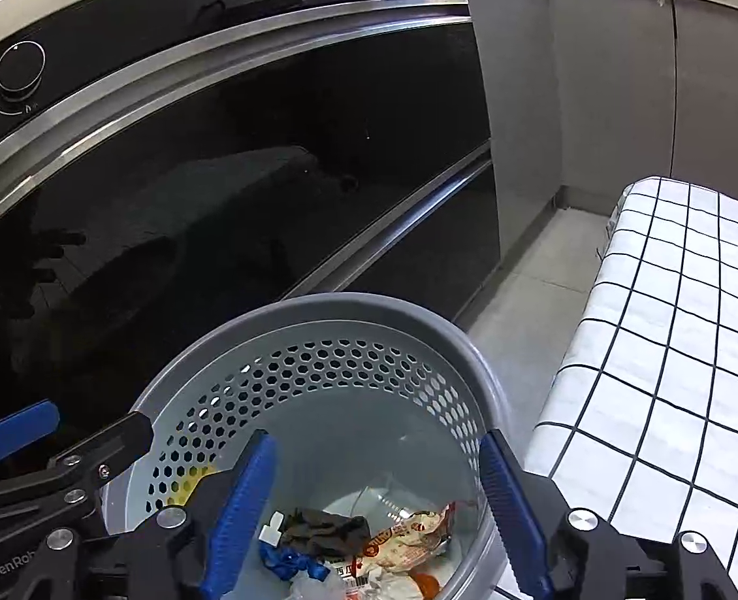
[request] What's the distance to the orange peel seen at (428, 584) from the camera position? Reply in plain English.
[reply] It's about 303 millimeters away.
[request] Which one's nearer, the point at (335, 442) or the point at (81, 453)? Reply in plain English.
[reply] The point at (81, 453) is nearer.
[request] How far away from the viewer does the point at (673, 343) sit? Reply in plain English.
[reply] It's 217 millimeters away.
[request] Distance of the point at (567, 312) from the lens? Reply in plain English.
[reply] Roughly 853 millimeters.
